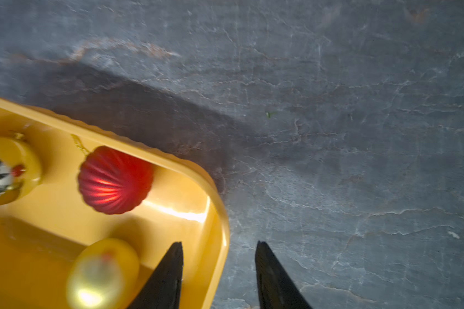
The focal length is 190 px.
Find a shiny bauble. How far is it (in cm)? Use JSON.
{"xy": [104, 271], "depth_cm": 15.6}
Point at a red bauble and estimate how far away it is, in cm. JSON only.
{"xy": [115, 178], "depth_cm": 14.2}
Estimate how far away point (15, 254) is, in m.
0.19
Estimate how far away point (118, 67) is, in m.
0.18
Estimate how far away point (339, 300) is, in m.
0.20
